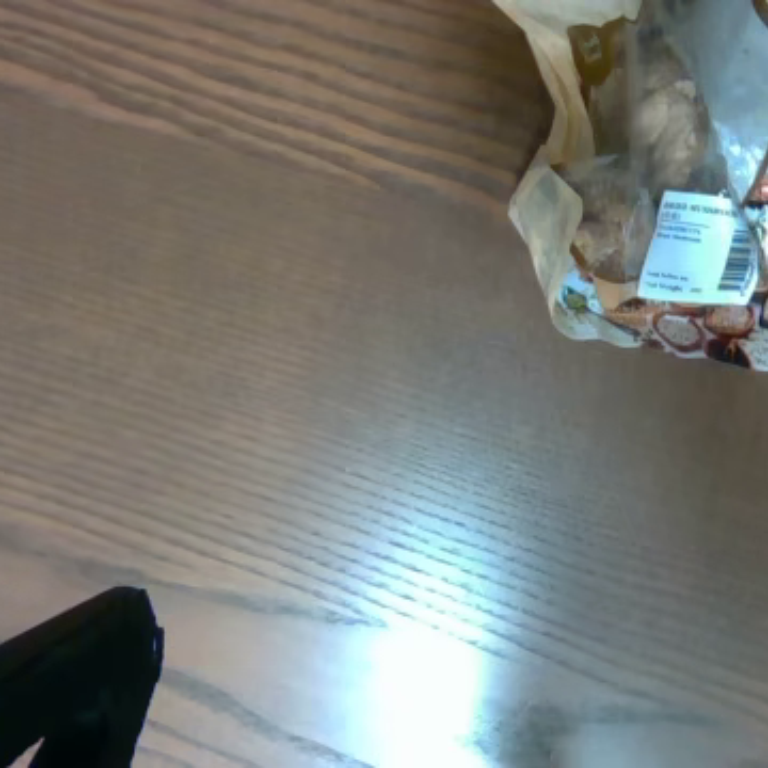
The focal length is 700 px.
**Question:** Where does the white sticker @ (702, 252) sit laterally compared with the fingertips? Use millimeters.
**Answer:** Right 81 mm

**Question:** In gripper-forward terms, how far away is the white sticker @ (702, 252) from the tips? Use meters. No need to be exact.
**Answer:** 0.18 m

